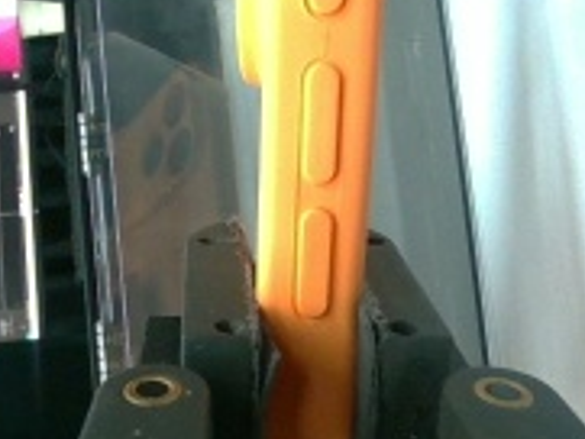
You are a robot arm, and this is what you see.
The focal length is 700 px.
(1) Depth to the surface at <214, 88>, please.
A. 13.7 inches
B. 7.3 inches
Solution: B.
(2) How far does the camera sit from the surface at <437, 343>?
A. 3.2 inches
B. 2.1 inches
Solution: A.
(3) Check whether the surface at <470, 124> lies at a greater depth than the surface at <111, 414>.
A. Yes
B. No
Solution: A.
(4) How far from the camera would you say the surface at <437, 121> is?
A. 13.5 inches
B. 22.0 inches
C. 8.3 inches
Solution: C.
